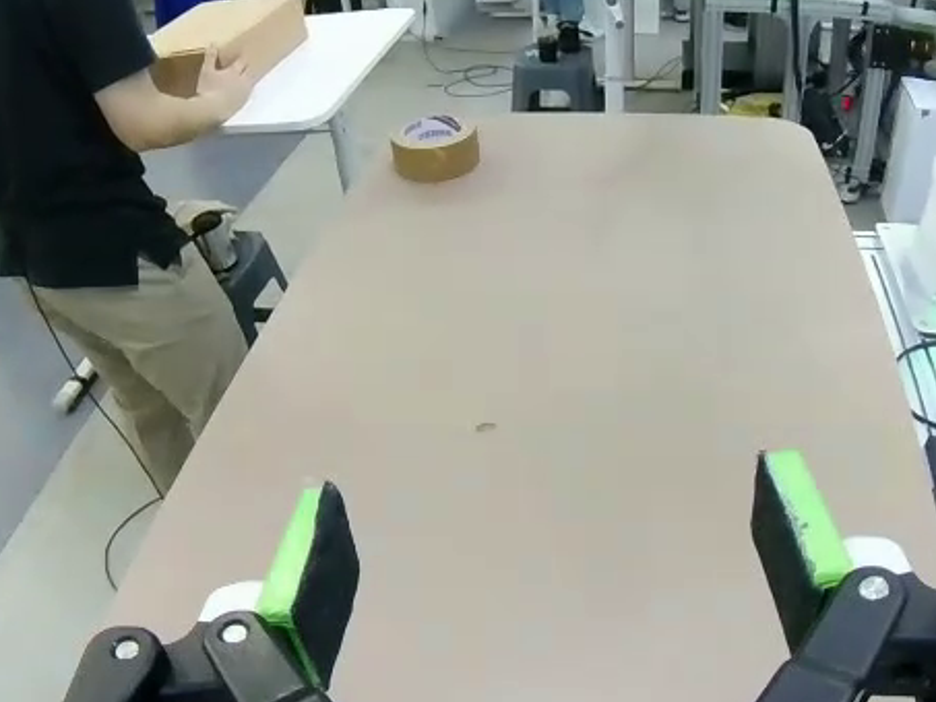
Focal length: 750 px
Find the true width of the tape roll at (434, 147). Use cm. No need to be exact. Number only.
11
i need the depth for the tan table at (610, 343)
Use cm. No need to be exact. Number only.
66
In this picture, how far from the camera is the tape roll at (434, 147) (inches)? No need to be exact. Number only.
36
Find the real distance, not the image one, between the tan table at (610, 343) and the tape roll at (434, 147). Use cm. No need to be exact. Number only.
37
